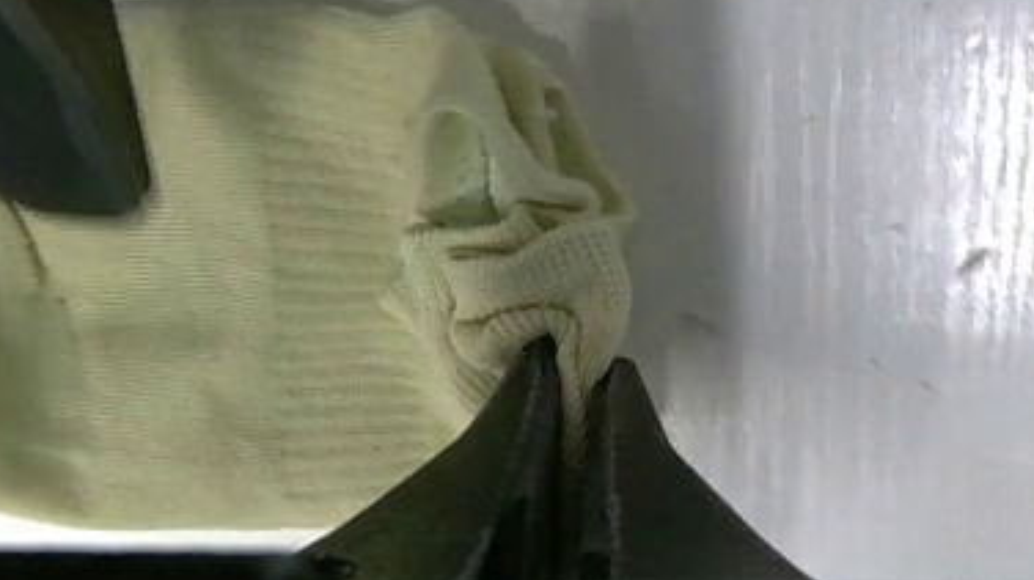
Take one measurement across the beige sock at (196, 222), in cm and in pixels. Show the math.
Actual size ≈ 7.6 cm
Endpoints: (196, 4), (196, 526)
Size in the image = 526 − 4 = 522 px
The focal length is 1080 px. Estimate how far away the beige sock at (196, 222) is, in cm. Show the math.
Depth = focal length × actual size ÷ size in the image = 1080 × 7.6 ÷ 522 = 15.7 cm
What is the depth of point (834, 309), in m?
0.156
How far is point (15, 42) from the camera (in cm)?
9.6
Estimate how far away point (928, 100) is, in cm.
14.6
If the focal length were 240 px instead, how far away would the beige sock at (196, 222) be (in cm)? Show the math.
Depth = focal length × actual size ÷ size in the image = 240 × 7.6 ÷ 522 = 3.5 cm
